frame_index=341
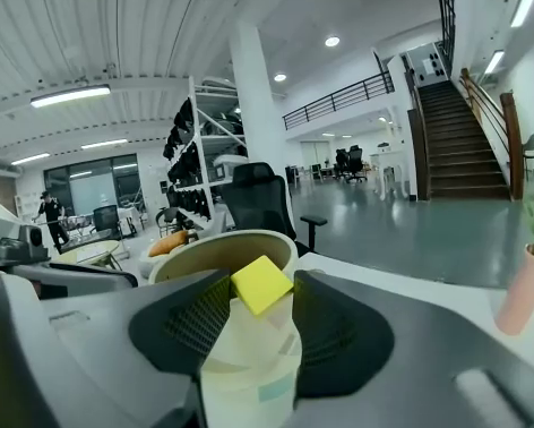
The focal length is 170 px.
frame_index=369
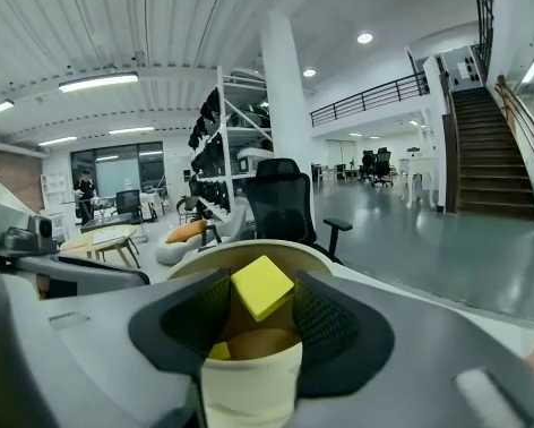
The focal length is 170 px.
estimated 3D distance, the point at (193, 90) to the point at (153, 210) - 3.29 m.
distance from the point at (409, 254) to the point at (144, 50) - 3.78 m.
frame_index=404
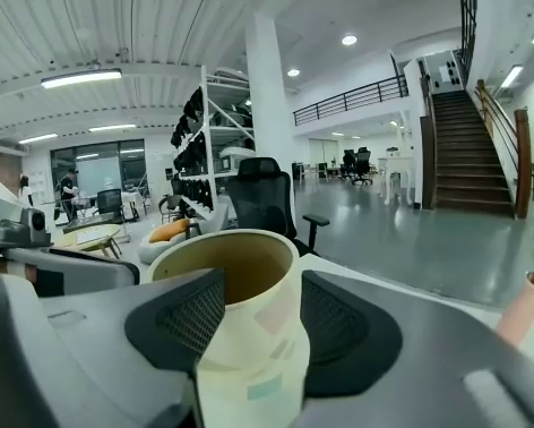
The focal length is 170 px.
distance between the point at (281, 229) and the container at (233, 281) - 1.06 m.
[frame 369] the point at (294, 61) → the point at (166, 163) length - 4.95 m.
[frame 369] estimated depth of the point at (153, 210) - 4.26 m.
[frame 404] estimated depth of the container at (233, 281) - 0.30 m.
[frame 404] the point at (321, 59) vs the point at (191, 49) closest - The point at (191, 49).
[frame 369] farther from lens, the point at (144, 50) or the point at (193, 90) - The point at (193, 90).
